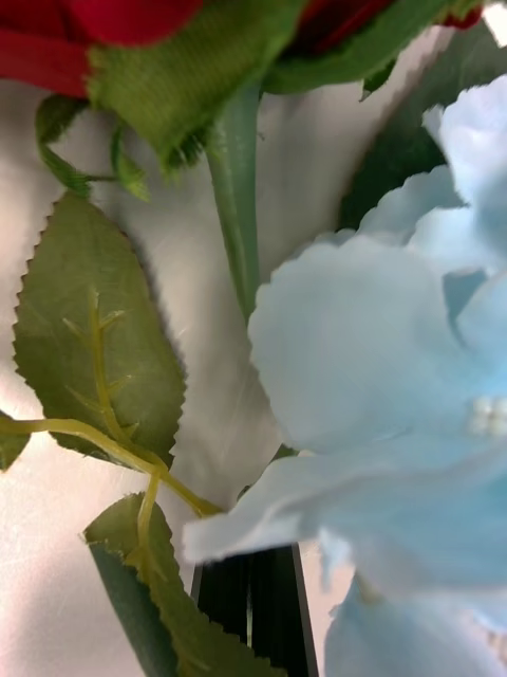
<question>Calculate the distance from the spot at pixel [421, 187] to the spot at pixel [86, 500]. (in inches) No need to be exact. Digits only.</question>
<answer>4</answer>
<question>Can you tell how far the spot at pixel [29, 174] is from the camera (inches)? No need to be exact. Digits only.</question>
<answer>3</answer>
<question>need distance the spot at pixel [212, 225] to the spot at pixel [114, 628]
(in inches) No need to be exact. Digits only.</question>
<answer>4</answer>
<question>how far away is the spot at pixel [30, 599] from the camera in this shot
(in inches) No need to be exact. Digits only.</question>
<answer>4</answer>
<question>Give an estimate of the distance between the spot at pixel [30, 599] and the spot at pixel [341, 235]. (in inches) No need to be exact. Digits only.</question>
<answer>4</answer>
